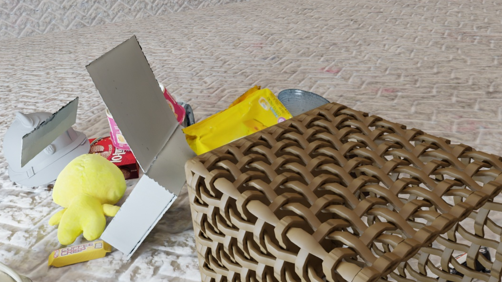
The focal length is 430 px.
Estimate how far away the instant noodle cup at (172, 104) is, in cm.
95.4
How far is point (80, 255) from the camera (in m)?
0.676
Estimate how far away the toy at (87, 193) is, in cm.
77.6
